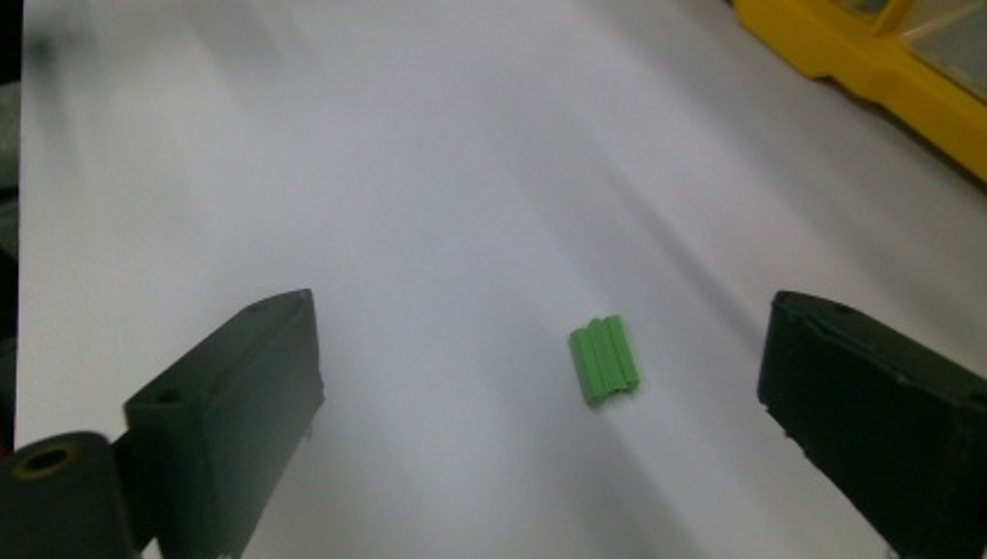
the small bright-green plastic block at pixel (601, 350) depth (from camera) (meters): 0.167
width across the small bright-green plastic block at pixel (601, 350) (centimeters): 1.8
